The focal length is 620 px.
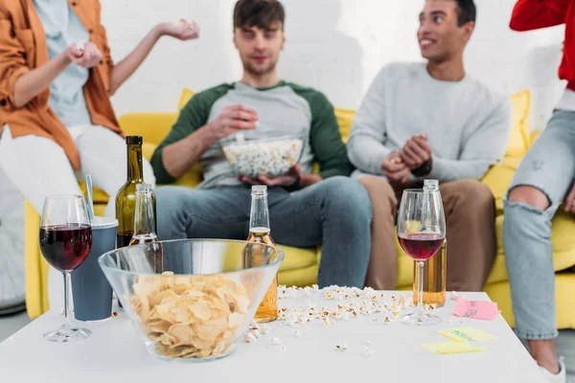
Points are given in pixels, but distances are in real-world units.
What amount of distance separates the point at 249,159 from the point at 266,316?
1.05 meters

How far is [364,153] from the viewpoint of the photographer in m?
2.29

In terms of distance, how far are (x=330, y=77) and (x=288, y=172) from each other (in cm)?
82

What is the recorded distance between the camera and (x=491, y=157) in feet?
7.40

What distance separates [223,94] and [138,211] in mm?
1466

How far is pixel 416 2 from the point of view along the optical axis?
108 inches

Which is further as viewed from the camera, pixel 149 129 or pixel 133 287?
pixel 149 129

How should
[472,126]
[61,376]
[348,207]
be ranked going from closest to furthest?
[61,376] → [348,207] → [472,126]

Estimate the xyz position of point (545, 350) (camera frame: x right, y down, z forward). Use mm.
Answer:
(720, 445, 1716)

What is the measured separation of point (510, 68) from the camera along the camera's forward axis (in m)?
2.80

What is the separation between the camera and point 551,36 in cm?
279

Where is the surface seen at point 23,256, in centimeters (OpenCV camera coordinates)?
(-114, 28, 267)

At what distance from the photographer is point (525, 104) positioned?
2.64m

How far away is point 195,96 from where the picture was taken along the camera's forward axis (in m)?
2.46

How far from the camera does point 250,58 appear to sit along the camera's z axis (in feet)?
8.14

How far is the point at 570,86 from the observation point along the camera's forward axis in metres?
2.01

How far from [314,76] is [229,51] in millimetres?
402

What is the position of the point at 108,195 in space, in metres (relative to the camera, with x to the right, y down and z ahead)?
(-0.65, 0.02, 2.25)

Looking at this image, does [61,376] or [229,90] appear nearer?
[61,376]

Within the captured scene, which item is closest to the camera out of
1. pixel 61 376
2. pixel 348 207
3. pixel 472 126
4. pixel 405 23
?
pixel 61 376

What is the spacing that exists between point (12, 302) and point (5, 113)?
808mm

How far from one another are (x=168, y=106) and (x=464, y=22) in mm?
1344
